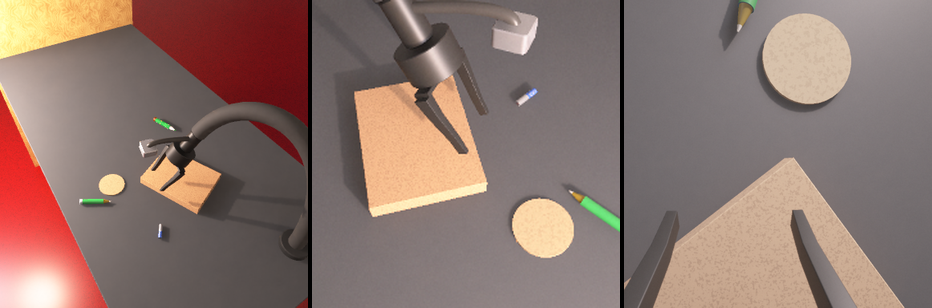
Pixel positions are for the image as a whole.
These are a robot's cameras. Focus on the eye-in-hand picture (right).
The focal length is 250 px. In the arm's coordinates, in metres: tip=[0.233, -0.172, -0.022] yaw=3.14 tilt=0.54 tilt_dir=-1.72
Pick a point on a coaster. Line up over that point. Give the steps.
Coaster: at (806, 59)
Where the gripper would land: (731, 209)
Error right in the image ≈ 0.073 m
Error up in the image ≈ 0.134 m
Image right, in the arm's axes = (cos(yaw), sin(yaw)) = (cos(3.14), sin(3.14)) = (-1.000, 0.002)
Image up, in the arm's axes = (-sin(yaw), cos(yaw)) = (-0.002, -1.000)
Move = error right × image right + error up × image up = 0.073 × (-1.000, 0.002) + 0.134 × (-0.002, -1.000) = (-0.073, -0.134) m
Goal = tip + move = (0.233, -0.172) + (-0.073, -0.134) = (0.160, -0.306) m
Length of the move = √((-0.073)² + (-0.134)²) = 0.153 m
Lined up to begin with (within 0.02 m)? 0.153 ≥ 0.02, so no
